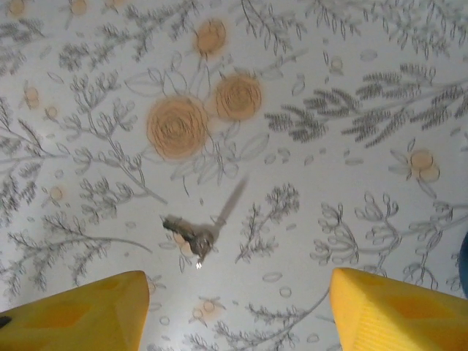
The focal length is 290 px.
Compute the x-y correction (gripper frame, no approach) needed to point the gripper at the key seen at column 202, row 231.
21 millimeters to the left and 32 millimeters down
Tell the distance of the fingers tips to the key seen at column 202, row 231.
roughly 82 millimeters
